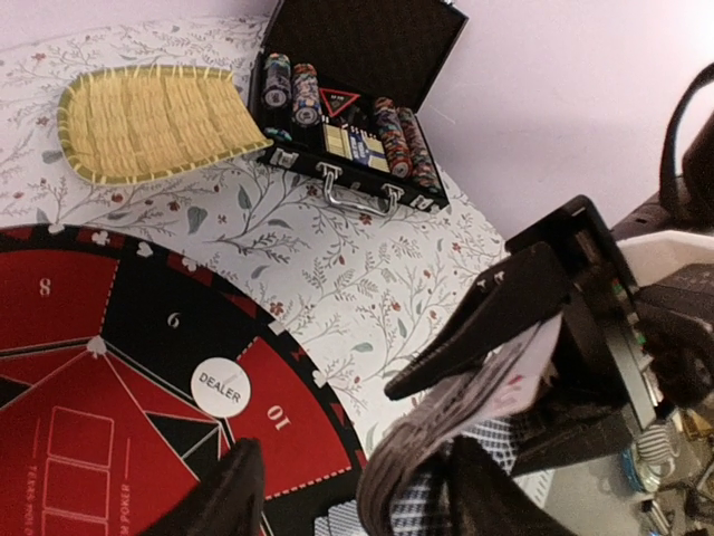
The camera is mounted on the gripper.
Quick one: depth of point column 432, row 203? Point column 432, row 203 sits about 52.8 cm away.
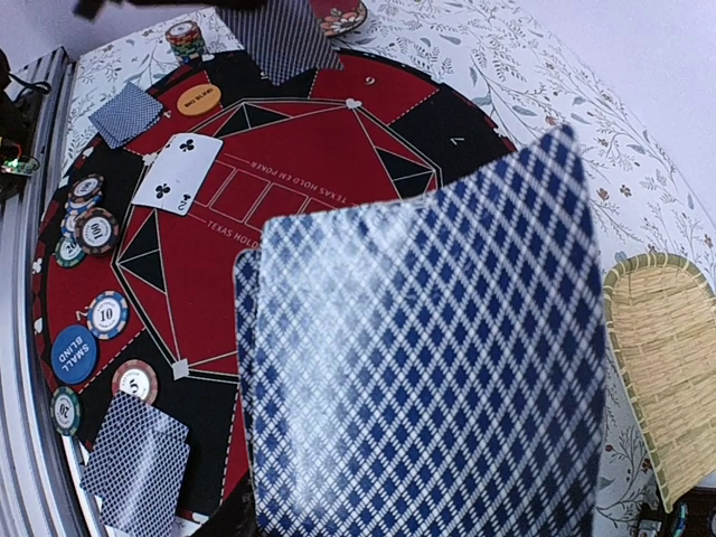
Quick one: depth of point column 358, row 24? Point column 358, row 24 sits about 40.2 cm away.
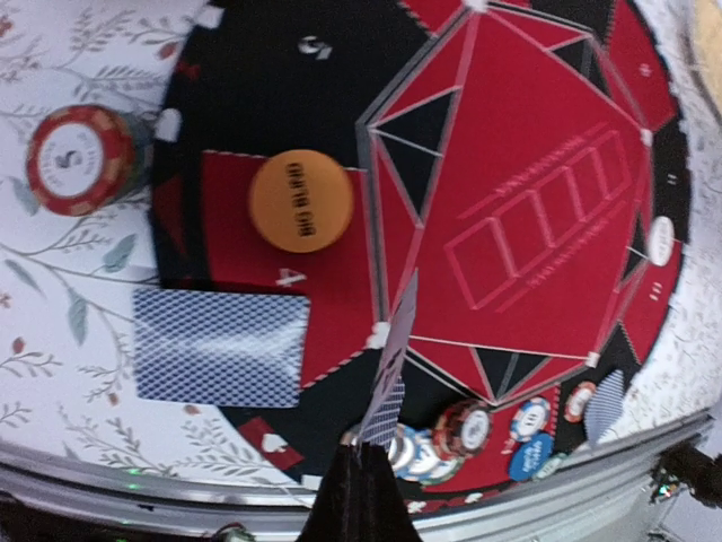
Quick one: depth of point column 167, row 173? Point column 167, row 173 sits about 15.2 cm away.
